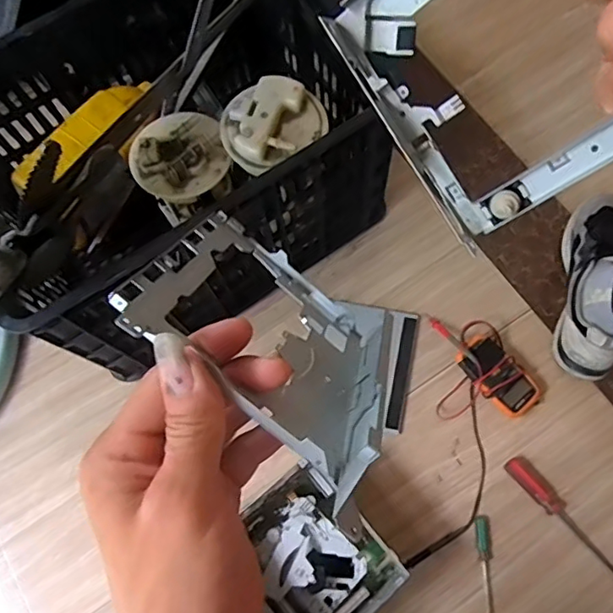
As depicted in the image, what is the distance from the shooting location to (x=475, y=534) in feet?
2.279

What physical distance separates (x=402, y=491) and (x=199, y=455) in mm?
563

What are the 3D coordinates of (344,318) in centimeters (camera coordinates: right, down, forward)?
(2.5, 0.8, 35.8)

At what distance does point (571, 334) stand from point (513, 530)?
0.881 ft

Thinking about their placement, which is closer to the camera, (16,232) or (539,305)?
(16,232)

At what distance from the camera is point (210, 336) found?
0.801 ft

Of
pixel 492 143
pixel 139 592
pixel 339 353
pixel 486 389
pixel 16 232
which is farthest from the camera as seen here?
pixel 492 143

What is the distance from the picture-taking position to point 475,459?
0.729 meters

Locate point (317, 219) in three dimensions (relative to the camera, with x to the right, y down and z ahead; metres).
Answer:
(0.016, -0.120, 0.762)

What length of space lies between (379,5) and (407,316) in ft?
1.848

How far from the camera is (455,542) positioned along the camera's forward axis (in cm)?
69.4

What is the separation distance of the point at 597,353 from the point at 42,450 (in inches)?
30.08

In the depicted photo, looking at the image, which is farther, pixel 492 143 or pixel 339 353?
pixel 492 143

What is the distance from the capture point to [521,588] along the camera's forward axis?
666 mm

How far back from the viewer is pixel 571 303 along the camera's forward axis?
71.2 centimetres

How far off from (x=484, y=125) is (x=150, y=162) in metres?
0.541

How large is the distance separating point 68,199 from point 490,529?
2.082 ft

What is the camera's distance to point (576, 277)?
72.0 cm

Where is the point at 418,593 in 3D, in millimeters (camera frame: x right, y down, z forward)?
(142, 361, 670)

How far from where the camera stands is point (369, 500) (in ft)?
2.317

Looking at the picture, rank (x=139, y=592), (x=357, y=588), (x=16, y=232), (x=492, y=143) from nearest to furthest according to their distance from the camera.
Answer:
(x=139, y=592)
(x=16, y=232)
(x=357, y=588)
(x=492, y=143)

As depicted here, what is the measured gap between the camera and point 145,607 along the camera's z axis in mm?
200
